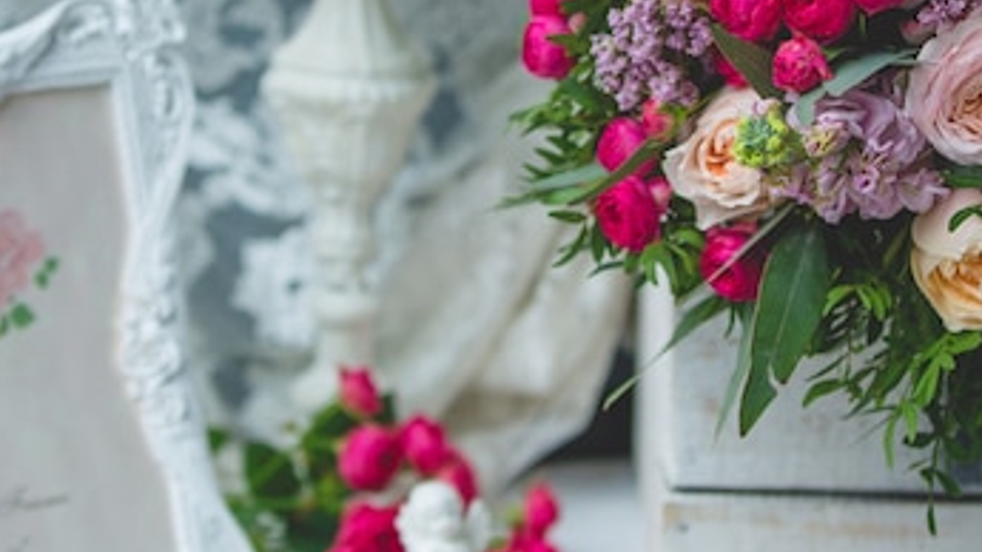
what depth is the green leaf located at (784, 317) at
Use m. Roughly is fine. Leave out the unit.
1.2
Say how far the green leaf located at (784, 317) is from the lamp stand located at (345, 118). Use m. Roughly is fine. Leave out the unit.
0.4
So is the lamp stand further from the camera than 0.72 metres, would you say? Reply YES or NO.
YES
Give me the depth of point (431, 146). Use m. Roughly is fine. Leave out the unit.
1.7
